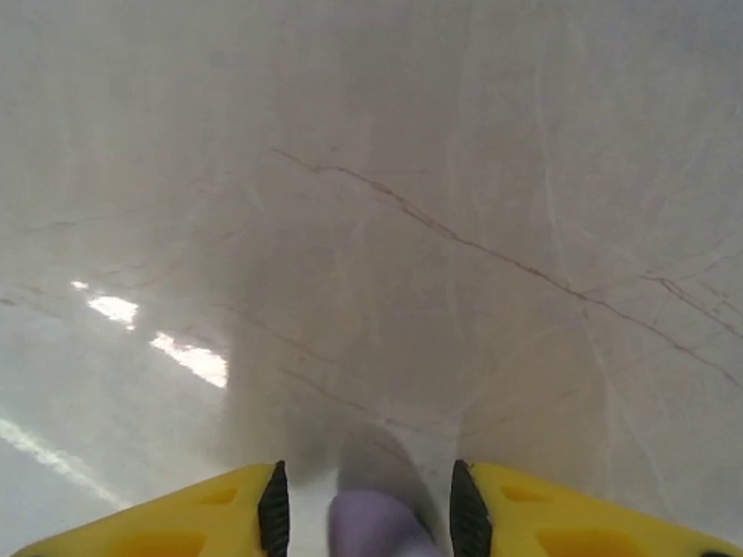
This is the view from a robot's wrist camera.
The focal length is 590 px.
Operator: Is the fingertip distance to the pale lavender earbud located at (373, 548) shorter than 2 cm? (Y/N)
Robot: Y
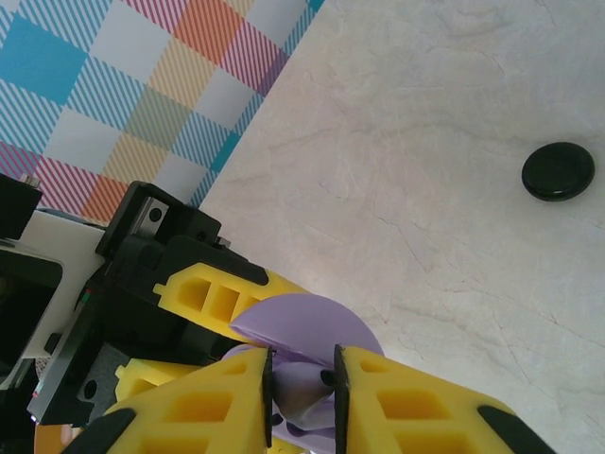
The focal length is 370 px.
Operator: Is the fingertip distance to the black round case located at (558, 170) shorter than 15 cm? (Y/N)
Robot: N
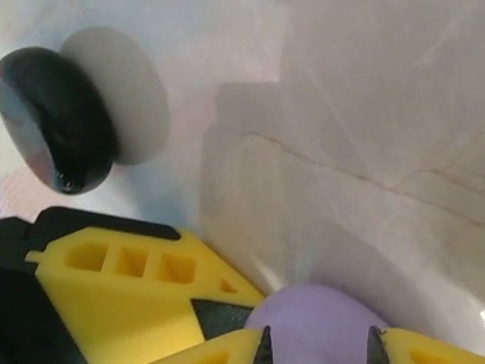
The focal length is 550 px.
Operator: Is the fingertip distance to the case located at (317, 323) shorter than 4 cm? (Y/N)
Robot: Y
